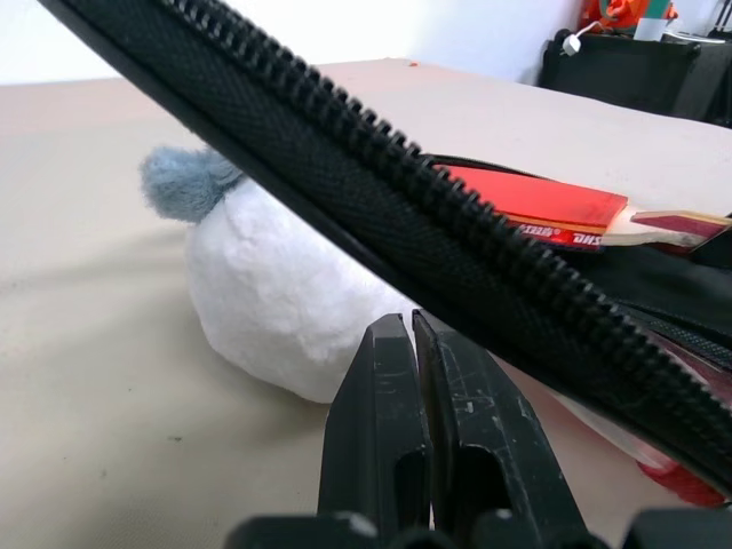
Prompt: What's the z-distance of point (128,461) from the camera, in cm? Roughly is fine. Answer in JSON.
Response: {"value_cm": 13}

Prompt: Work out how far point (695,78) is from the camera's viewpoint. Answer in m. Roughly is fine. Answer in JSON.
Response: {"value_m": 0.94}

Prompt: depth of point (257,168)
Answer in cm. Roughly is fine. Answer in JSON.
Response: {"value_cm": 6}

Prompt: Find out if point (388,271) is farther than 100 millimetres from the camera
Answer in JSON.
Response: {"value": false}

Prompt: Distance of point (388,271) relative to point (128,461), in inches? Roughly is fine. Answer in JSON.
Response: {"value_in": 4}

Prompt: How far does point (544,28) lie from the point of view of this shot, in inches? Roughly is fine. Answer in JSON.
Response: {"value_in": 45}

